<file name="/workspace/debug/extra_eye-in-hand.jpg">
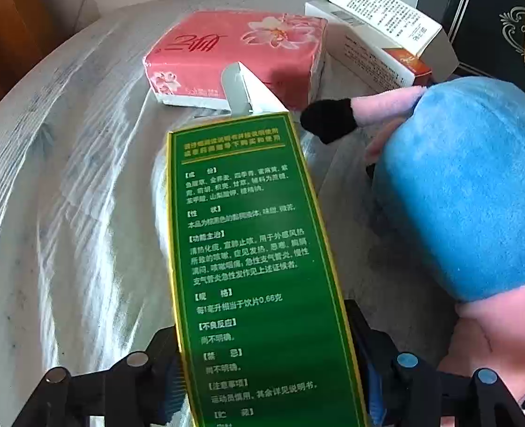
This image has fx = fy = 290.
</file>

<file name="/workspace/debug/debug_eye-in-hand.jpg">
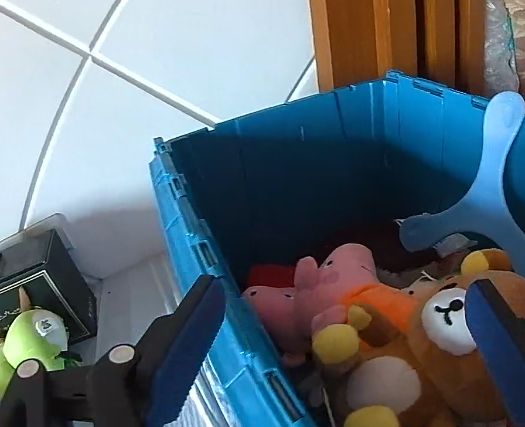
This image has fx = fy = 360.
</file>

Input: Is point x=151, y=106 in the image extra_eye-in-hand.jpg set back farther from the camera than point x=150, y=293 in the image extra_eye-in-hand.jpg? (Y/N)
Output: Y
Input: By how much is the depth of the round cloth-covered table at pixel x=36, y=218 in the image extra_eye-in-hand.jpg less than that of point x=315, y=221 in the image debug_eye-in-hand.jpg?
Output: 41 cm
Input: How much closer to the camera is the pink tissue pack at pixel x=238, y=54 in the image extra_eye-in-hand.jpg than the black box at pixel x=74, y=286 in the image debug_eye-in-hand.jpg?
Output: 43 cm
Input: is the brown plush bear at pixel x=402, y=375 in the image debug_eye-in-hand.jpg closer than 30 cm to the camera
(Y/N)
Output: Y
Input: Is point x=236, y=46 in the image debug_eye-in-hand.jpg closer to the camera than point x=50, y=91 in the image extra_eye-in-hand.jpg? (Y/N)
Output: N
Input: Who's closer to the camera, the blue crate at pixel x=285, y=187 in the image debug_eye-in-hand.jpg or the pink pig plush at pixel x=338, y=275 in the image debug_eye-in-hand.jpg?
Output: The pink pig plush
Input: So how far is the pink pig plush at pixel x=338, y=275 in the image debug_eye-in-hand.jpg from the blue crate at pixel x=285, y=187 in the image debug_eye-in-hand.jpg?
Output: Around 21 cm
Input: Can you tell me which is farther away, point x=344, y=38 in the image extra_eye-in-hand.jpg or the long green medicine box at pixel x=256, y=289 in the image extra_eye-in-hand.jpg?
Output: Point x=344, y=38 in the image extra_eye-in-hand.jpg
